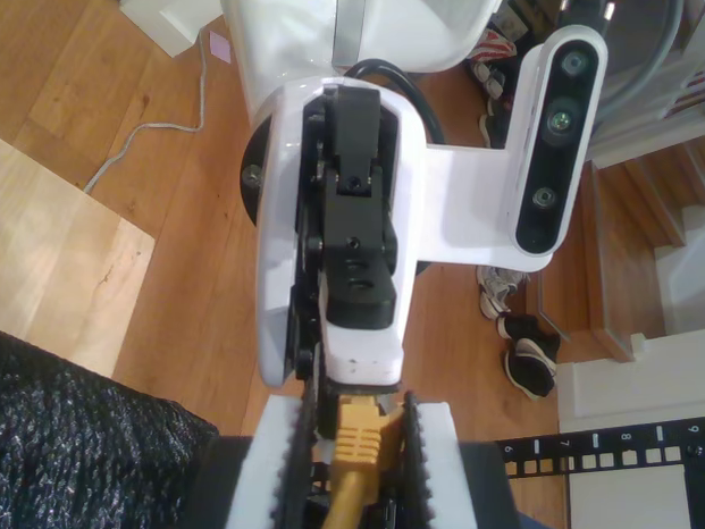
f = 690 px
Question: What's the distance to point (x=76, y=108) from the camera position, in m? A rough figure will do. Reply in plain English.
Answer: Estimated at 1.6 metres.

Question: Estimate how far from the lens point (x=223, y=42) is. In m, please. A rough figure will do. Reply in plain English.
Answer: About 2.1 metres from the camera.

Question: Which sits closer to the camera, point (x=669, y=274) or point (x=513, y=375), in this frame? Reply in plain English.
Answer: The nearer one is point (x=513, y=375).

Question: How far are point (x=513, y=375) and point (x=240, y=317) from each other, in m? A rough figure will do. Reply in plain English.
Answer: Approximately 1.5 metres.

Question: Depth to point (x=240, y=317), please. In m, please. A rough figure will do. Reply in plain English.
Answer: Somewhere near 1.9 metres.

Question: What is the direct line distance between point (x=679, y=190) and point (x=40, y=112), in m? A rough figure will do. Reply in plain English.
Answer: The distance is about 3.3 metres.

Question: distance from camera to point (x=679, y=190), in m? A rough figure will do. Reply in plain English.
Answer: 3.8 metres, roughly.

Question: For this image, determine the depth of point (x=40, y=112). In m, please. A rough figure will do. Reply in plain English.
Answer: Somewhere near 1.6 metres.

